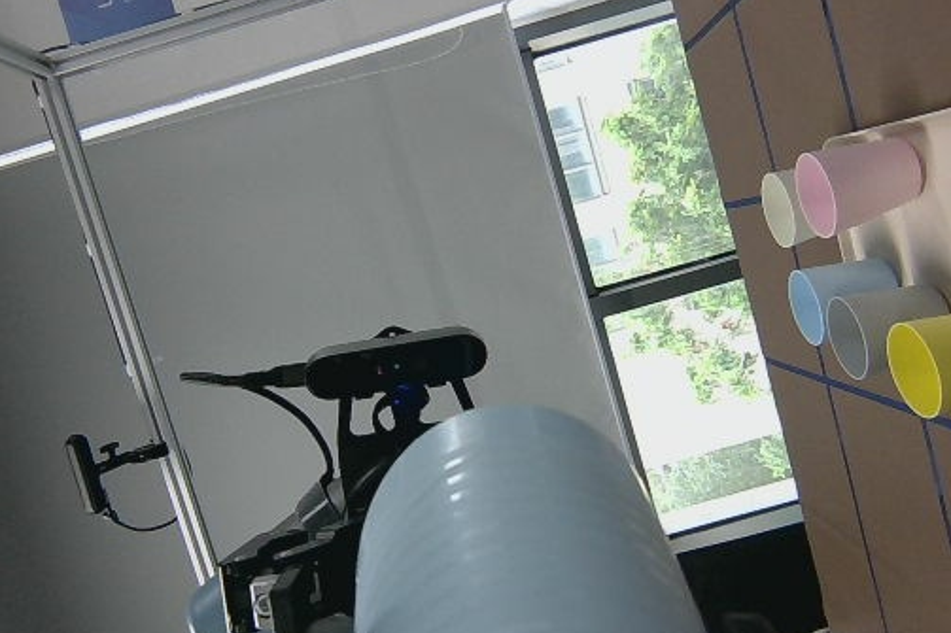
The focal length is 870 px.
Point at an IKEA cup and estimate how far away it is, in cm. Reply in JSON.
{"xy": [812, 286], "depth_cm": 85.8}
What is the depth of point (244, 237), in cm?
221.6
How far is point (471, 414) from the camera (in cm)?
17.2
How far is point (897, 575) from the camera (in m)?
1.087
